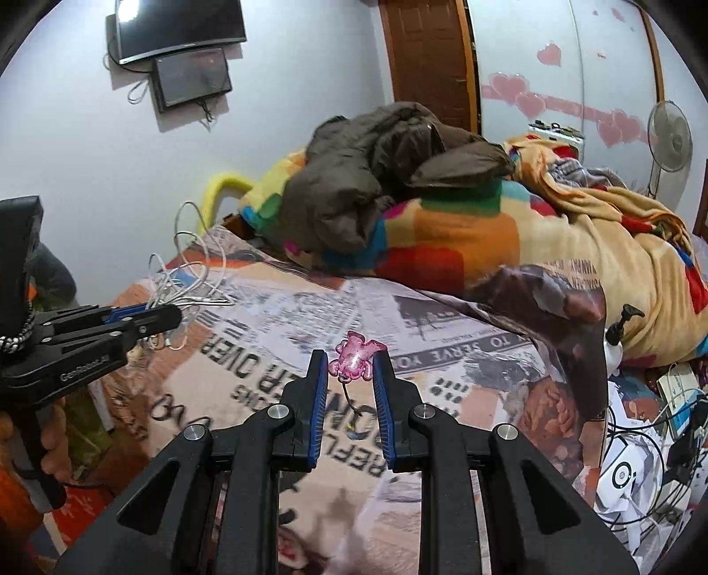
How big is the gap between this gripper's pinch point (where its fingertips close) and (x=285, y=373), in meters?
0.222

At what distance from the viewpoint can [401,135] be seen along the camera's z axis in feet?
1.512

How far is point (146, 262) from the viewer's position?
104.1cm

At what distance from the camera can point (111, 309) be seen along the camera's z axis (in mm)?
154

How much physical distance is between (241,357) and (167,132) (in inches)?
47.80

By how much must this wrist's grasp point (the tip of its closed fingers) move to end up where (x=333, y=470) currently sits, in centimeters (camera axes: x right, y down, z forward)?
(-1.2, 13.8, 9.8)

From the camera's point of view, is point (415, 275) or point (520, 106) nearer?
point (415, 275)

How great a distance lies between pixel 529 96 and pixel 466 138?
150.9 cm

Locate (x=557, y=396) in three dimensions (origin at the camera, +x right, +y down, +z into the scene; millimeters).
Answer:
(276, 135, 256)

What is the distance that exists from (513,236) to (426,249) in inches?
5.98

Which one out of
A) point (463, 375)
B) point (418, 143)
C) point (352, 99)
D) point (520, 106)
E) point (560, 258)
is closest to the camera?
point (463, 375)

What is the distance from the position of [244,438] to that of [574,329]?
0.432m

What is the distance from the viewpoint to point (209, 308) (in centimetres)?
46.2

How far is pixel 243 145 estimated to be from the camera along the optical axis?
1.286 metres

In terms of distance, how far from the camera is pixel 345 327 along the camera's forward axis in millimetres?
371

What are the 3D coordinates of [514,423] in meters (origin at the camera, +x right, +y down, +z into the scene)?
(0.179, 0.138, 0.223)

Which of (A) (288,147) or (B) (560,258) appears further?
(A) (288,147)

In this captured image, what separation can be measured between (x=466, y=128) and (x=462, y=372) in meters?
2.596

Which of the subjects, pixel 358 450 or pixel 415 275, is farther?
pixel 415 275

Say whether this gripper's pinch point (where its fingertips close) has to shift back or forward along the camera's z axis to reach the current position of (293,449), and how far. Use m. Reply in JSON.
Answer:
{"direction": "back", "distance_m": 0.066}

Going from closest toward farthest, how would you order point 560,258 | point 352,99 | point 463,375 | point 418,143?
point 463,375, point 560,258, point 418,143, point 352,99

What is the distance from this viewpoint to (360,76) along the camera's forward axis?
6.111 ft

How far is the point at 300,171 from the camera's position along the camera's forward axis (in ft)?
1.495

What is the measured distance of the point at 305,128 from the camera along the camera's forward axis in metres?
1.601

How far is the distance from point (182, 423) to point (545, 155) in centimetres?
87.0

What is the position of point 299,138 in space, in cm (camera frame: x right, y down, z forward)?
(-30.4, -103.5, 159.7)

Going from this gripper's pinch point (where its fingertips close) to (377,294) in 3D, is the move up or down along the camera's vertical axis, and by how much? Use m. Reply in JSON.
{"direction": "up", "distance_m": 0.034}
